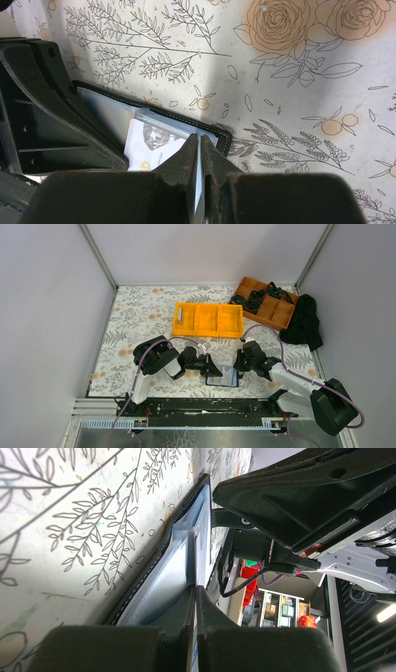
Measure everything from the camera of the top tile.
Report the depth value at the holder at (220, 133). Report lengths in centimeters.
Around 15.8 centimetres.

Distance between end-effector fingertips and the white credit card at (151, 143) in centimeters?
Around 4.4 centimetres.

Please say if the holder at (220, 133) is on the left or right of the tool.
Right.

